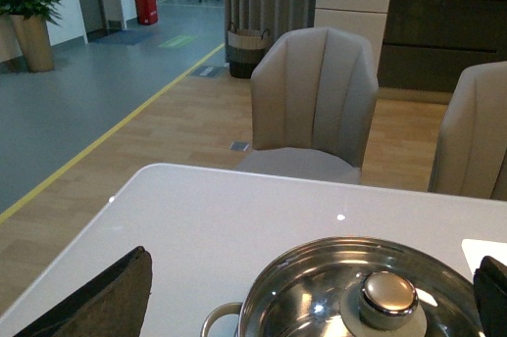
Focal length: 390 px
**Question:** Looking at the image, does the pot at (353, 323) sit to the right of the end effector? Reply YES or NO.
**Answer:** YES

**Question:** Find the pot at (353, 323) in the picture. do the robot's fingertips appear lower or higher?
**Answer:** higher

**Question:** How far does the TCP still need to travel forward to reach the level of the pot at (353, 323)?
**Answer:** around 13.7 centimetres

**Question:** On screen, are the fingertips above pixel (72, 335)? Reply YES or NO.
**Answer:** YES

